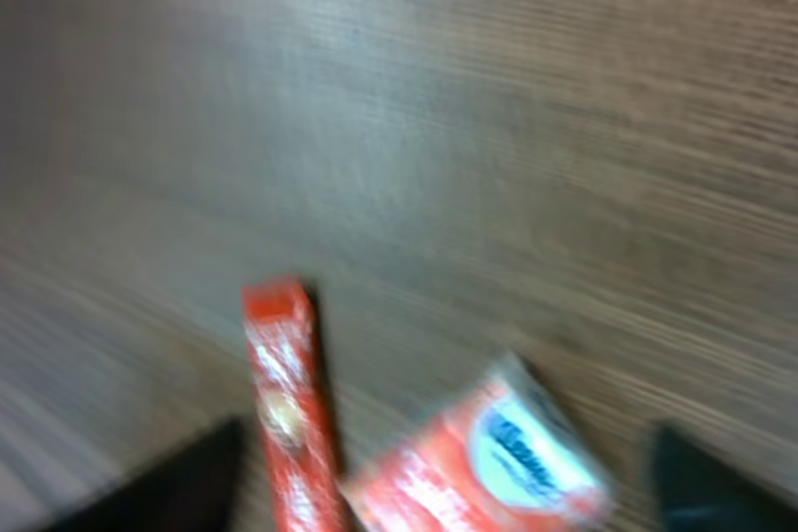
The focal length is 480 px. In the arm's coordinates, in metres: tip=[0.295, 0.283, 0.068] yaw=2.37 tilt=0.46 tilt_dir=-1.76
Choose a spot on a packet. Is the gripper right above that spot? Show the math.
Packet: pixel (280, 312)
Where the gripper would land: (506, 350)
Error right in the image ≈ -0.090 m
Error up in the image ≈ 0.010 m
Image right, in the arm's axes = (cos(yaw), sin(yaw)) = (cos(2.37), sin(2.37)) = (-0.717, 0.697)
Image up, in the arm's axes = (-sin(yaw), cos(yaw)) = (-0.697, -0.717)
Move = error right × image right + error up × image up = -0.090 × (-0.717, 0.697) + 0.010 × (-0.697, -0.717) = (0.058, -0.070) m
Target = tip + move = (0.295, 0.283) + (0.058, -0.070) = (0.353, 0.213) m
Length of the move = √(0.058² + (-0.070)²) = 0.091 m
Lined up (within 0.02 m)? 0.091 ≥ 0.02, so no
